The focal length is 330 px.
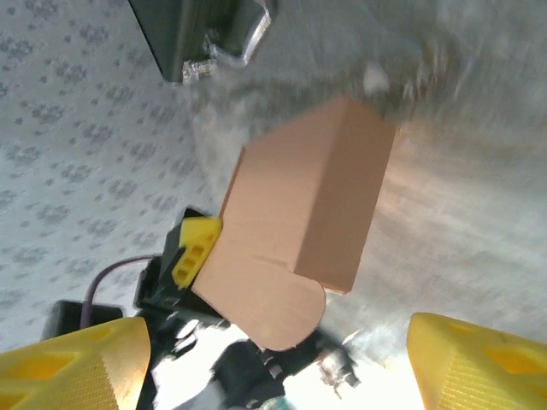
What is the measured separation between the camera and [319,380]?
1.762ft

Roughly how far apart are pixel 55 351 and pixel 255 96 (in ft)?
1.074

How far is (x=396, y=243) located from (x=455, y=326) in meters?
0.181

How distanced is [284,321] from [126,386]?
95mm

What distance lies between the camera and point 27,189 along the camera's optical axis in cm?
60.3

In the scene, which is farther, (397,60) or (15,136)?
(15,136)

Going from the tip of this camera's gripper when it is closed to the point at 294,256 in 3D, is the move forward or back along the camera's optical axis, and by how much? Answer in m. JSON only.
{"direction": "forward", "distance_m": 0.074}

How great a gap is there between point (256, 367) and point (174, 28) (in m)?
0.417

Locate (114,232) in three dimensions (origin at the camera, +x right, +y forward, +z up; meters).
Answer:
(-0.323, 0.671, -0.055)

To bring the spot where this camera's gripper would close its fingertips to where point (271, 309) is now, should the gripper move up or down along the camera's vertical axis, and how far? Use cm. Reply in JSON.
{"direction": "down", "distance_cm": 2.0}

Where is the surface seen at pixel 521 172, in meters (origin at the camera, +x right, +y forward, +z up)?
(0.116, 0.155, 0.015)

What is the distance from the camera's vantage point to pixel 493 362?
65 mm

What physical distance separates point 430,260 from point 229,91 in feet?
1.006

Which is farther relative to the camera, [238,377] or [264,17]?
[238,377]

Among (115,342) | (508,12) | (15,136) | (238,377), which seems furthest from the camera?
(15,136)

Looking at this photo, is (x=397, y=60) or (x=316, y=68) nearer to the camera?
(x=397, y=60)

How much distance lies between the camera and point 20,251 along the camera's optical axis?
23.88 inches

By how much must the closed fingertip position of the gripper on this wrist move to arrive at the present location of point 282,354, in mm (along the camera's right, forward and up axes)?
(10, 376, -175)

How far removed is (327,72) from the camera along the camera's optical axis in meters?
0.245

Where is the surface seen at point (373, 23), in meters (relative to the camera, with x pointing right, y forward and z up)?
(0.058, 0.193, 0.106)

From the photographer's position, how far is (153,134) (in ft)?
2.253

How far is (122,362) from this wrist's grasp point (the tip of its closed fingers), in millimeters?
40

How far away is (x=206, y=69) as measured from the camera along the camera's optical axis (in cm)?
39.2

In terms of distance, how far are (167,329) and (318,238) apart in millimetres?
218

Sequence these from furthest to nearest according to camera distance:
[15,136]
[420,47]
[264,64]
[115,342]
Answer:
1. [15,136]
2. [264,64]
3. [420,47]
4. [115,342]

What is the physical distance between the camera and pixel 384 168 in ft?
0.625

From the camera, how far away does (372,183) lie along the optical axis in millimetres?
186
